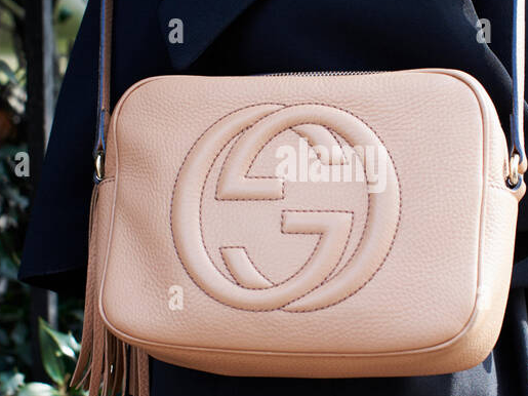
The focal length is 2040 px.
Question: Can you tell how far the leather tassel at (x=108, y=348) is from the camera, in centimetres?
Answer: It's roughly 112.6 cm from the lens.

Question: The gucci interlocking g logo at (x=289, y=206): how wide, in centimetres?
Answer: Maybe 11.4 cm.

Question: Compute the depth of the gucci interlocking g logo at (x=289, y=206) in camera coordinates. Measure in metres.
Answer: 1.027 m.

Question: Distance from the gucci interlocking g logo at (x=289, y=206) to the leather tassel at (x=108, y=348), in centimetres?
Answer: Around 16.2 cm, point to point.

